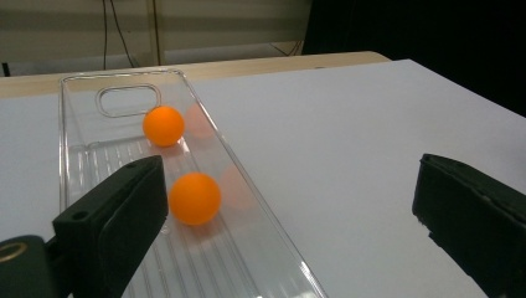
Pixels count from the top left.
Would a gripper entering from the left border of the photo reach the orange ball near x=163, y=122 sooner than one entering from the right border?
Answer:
Yes.
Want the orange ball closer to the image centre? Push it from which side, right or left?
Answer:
Left.
